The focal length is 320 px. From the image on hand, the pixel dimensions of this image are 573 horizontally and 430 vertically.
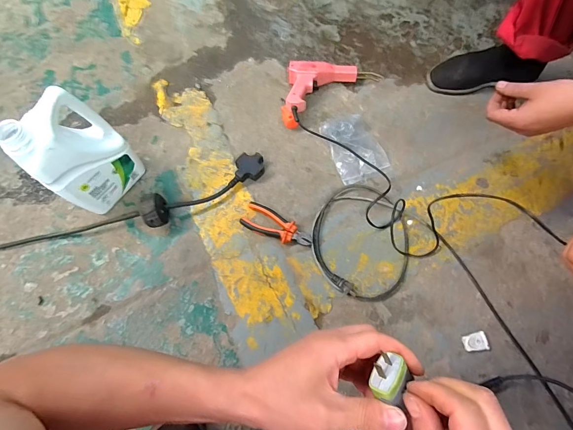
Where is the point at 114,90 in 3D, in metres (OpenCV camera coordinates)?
(-0.450, -0.325, 0.825)

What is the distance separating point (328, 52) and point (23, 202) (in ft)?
2.73

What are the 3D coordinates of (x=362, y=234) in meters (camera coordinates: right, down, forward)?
(0.157, 0.040, 0.656)

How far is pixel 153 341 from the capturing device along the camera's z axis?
604 mm

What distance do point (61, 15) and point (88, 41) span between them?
177 millimetres

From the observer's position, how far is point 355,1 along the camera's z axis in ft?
3.00

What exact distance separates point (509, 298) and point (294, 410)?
0.55 metres

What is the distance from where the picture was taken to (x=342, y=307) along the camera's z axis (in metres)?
0.61

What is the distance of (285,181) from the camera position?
0.72 metres

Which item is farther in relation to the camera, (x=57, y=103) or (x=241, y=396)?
(x=57, y=103)

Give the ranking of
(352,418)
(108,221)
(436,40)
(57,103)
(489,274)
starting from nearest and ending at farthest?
1. (352,418)
2. (57,103)
3. (489,274)
4. (108,221)
5. (436,40)

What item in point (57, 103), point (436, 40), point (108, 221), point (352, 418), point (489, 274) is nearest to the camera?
point (352, 418)

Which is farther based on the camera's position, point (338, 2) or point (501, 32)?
point (338, 2)

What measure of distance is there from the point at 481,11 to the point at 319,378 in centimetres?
106.4

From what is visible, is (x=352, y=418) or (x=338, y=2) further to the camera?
(x=338, y=2)

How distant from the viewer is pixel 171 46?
87.1 cm

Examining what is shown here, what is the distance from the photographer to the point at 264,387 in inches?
10.35

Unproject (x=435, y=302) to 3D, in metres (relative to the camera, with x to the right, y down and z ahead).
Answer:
(0.286, 0.168, 0.605)

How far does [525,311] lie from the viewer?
0.59 m

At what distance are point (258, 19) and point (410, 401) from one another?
0.97 metres

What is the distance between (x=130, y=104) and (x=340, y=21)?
0.61 meters

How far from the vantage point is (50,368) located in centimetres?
28.5

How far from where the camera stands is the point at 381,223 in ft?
2.17
